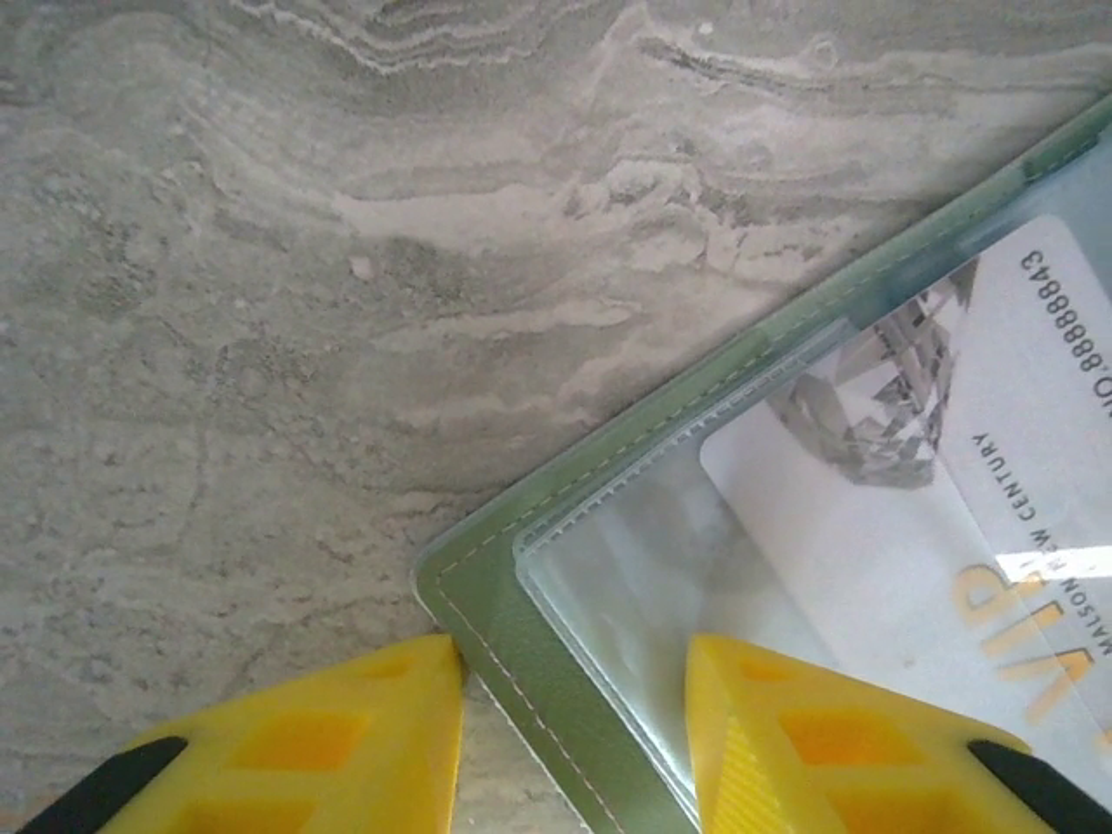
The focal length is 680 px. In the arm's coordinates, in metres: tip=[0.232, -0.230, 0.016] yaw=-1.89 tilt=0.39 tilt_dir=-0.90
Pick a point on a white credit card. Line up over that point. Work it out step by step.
White credit card: pixel (921, 485)
Going straight down, the gripper lands at: (574, 674)
Gap right in the picture ≈ 0.047 m
Gap up in the picture ≈ 0.025 m
Picture right, in the arm's axes = (cos(yaw), sin(yaw)) = (cos(-1.89), sin(-1.89)) = (-0.314, -0.949)
Picture up, in the arm's axes = (-sin(yaw), cos(yaw)) = (0.949, -0.314)
Move = gap right × picture right + gap up × picture up = 0.047 × (-0.314, -0.949) + 0.025 × (0.949, -0.314) = (0.009, -0.052) m
Target = tip + move = (0.232, -0.230) + (0.009, -0.052) = (0.241, -0.282) m
Distance to move = √(0.009² + (-0.052)²) = 0.053 m
Lined up already (within 0.02 m)? 0.053 ≥ 0.02, so no
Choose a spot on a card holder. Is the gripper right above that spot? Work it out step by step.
Card holder: pixel (866, 494)
Going straight down, the gripper lands at: (574, 674)
Gap right in the picture ≈ 0.040 m
Gap up in the picture ≈ 0.024 m
Picture right, in the arm's axes = (cos(yaw), sin(yaw)) = (cos(-1.89), sin(-1.89)) = (-0.314, -0.949)
Picture up, in the arm's axes = (-sin(yaw), cos(yaw)) = (0.949, -0.314)
Move = gap right × picture right + gap up × picture up = 0.040 × (-0.314, -0.949) + 0.024 × (0.949, -0.314) = (0.010, -0.045) m
Target = tip + move = (0.232, -0.230) + (0.010, -0.045) = (0.242, -0.275) m
Distance to move = √(0.010² + (-0.045)²) = 0.046 m
Lined up (within 0.02 m)? 0.046 ≥ 0.02, so no
